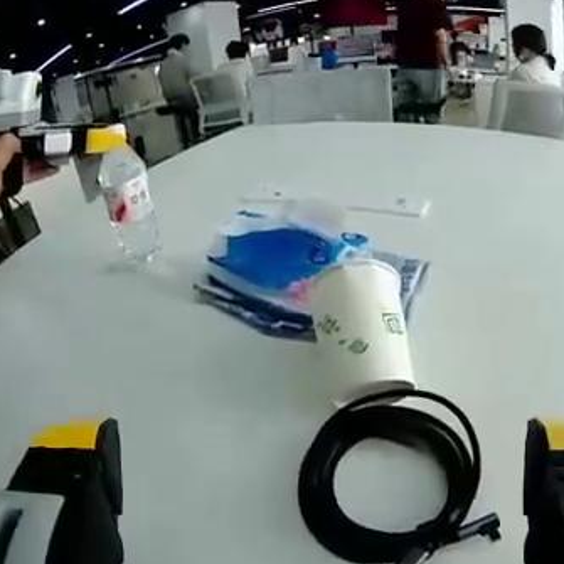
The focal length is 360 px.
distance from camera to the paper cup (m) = 0.200
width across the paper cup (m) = 0.056
